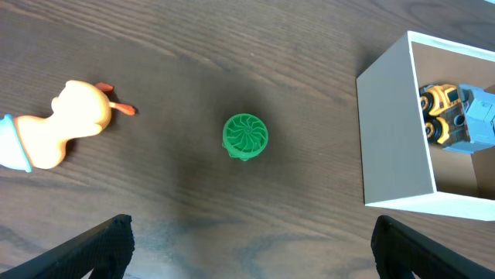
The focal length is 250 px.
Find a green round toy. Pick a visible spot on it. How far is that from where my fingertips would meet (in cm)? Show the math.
Where the fingertips would meet: pixel (246, 229), depth ~ 9.5 cm
Green round toy: pixel (244, 129), depth ~ 28.3 cm
Ahead = object depth - fingertip depth = 28.3 - 9.5 = 18.8 cm
Right of the fingertips ~ -0.4 cm
Down from the fingertips ~ -4.6 cm
Straight-line distance = sqrt(ahead**2 + right**2 + down**2) = sqrt(18.8**2 + (-0.4)**2 + (-4.6)**2) = 19.4 cm
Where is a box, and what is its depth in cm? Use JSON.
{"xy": [423, 178], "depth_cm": 23.0}
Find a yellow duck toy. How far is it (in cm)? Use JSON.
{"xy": [35, 136], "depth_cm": 22.5}
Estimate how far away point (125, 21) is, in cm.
32.8
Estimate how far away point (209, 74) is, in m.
0.327
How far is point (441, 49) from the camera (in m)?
0.295
